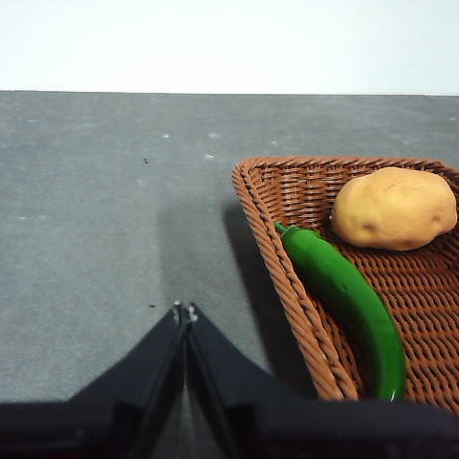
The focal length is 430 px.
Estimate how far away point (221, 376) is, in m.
0.086
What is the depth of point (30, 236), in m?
0.363
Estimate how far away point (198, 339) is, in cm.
10.4
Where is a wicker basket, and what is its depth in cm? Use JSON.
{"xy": [302, 316], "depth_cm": 21.1}
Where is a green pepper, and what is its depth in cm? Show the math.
Location: (345, 300)
Edge pixels: (307, 230), (403, 396)
Apparent size = √((403 − 307)² + (396 − 230)²) = 192 px
Real size ≈ 12.5 cm
Depth = focal length × real size / apparent size = 430 × 12.5 / 192 = 28.0 cm
